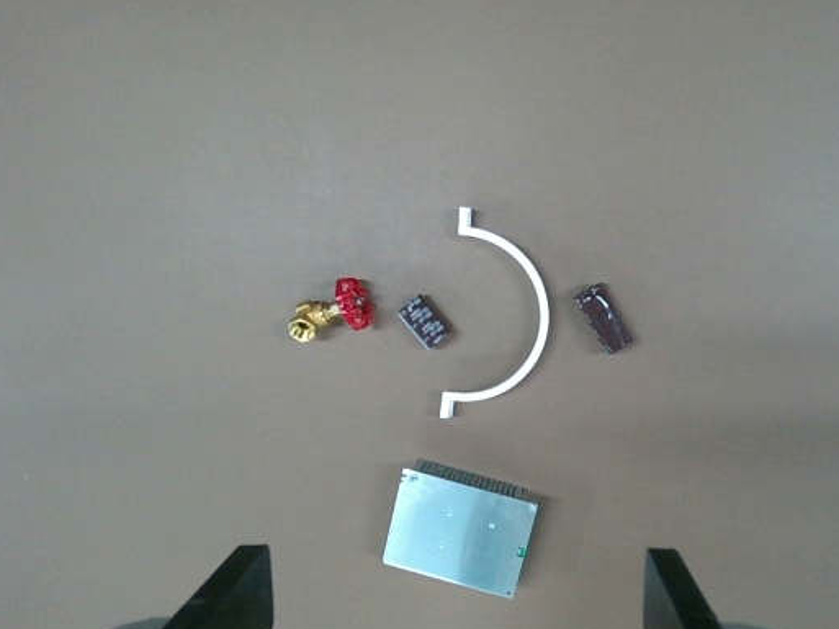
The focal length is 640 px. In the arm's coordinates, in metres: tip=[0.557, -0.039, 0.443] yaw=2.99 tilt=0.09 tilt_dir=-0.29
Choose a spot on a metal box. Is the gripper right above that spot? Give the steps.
Metal box: pixel (462, 525)
Where the gripper would land: (527, 374)
Offset right in the image ≈ -0.064 m
Offset up in the image ≈ -0.140 m
Image right, in the arm's axes = (cos(yaw), sin(yaw)) = (cos(2.99), sin(2.99)) = (-0.989, 0.151)
Image up, in the arm's axes = (-sin(yaw), cos(yaw)) = (-0.151, -0.989)
Move = offset right * image right + offset up * image up = -0.064 * (-0.989, 0.151) + (-0.140) * (-0.151, -0.989) = (0.084, 0.129) m
New position = tip + move = (0.557, -0.039) + (0.084, 0.129) = (0.641, 0.090) m
Length of the move = sqrt(0.084^2 + 0.129^2) = 0.154 m
Lined up (within 0.02 m)? 0.154 >= 0.02, so no
